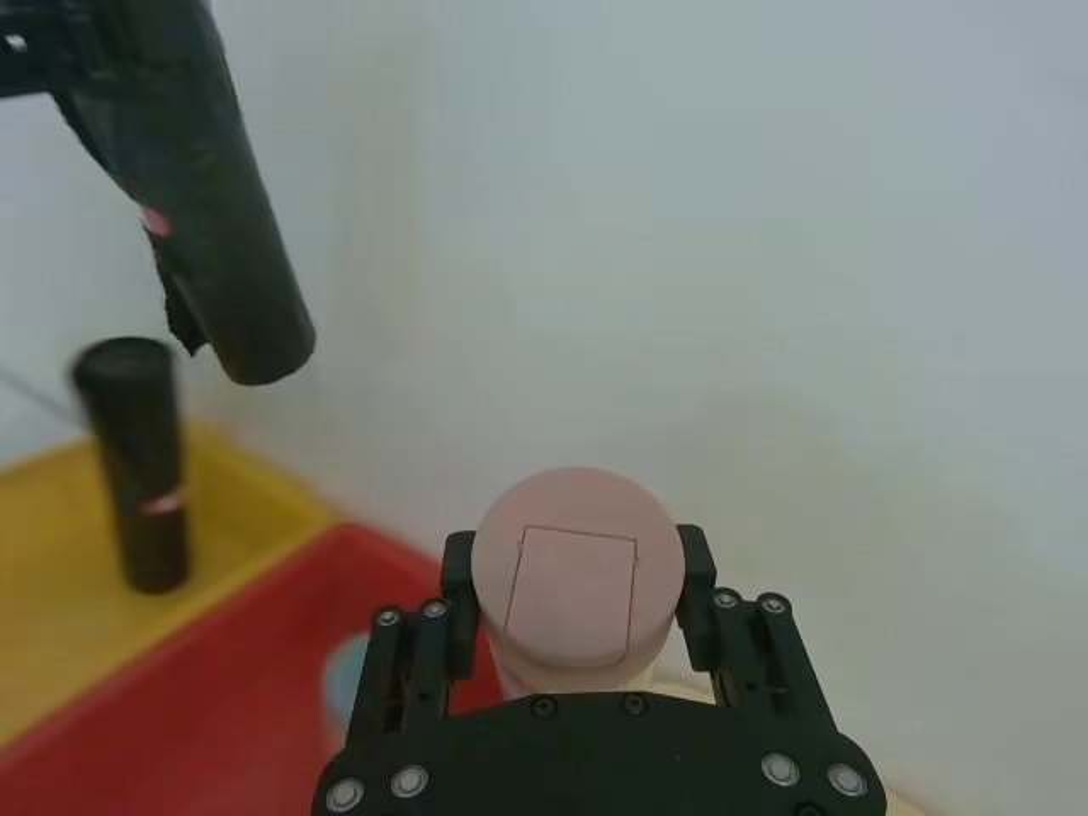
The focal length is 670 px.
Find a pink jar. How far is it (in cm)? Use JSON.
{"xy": [577, 595], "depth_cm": 14.9}
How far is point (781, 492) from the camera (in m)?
0.303
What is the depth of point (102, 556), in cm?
42.6
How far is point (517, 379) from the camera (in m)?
0.357
